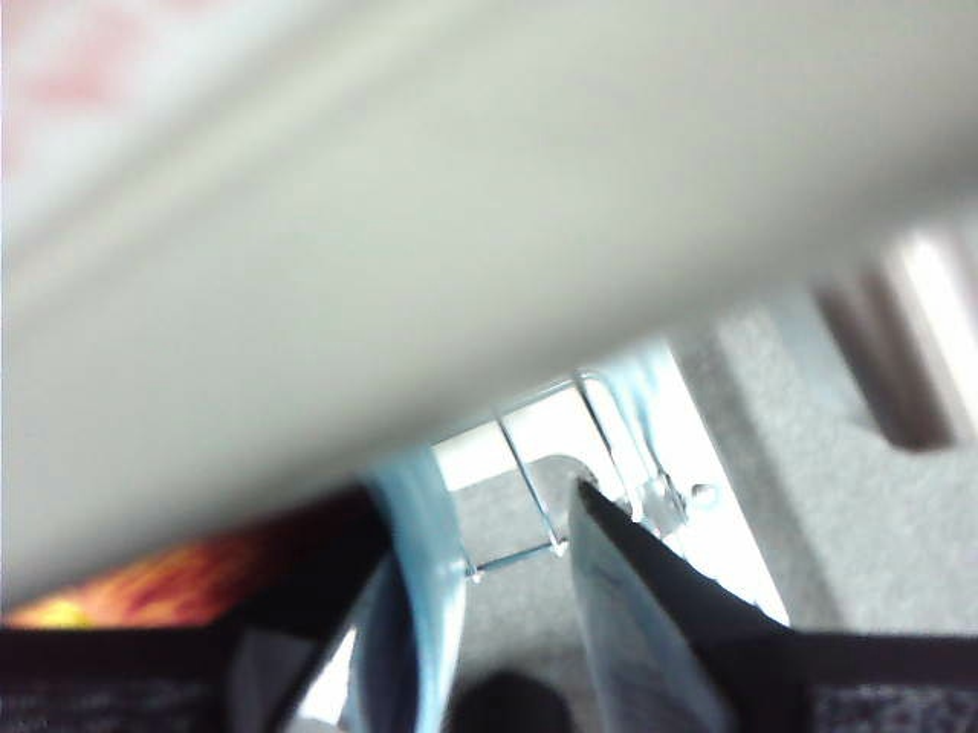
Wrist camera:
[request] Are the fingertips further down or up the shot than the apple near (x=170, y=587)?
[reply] up
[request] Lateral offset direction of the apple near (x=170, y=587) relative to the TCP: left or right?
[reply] left
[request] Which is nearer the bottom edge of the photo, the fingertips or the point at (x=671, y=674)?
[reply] the point at (x=671, y=674)
